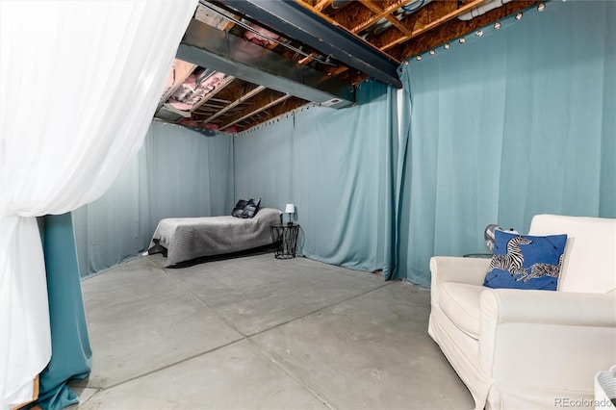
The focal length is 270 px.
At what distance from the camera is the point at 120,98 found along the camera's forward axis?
117 cm

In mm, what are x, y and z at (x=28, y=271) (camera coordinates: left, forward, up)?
(1249, 1194, -299)

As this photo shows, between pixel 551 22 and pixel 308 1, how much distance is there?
192 cm

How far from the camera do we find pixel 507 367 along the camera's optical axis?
1134 mm

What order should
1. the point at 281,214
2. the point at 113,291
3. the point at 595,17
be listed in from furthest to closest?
the point at 281,214 → the point at 113,291 → the point at 595,17

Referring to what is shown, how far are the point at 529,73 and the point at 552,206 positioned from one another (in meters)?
1.10

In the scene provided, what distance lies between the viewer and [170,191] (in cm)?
508

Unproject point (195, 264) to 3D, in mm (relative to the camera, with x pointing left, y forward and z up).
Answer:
(1637, 3902, -864)

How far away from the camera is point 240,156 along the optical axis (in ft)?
19.0

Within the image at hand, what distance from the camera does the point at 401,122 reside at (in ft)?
10.3

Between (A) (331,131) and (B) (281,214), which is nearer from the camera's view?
(A) (331,131)

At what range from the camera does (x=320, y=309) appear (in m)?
2.32

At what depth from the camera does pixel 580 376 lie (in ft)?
3.64

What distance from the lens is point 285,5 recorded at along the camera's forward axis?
2.03 meters

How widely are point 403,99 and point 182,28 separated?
2.55 metres

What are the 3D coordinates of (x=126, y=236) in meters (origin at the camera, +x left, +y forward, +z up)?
(2.81, 4.14, -0.48)

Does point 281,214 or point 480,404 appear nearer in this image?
point 480,404

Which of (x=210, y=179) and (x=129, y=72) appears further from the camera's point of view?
(x=210, y=179)

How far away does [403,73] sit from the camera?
9.96 ft

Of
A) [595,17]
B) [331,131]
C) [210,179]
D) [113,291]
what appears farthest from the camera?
[210,179]

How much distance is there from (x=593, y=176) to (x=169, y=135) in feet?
18.9

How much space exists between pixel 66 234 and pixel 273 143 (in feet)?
12.7

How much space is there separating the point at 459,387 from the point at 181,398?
140cm
